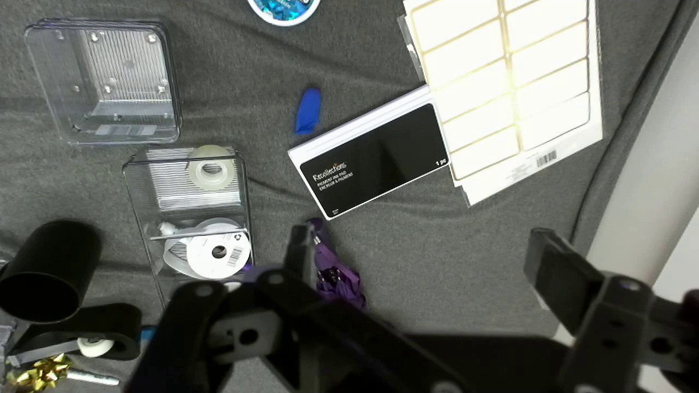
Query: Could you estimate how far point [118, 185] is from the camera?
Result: 48.6 centimetres.
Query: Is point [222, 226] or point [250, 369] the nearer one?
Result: Going with point [222, 226].
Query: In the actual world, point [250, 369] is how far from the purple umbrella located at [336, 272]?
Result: Roughly 29.3 centimetres.
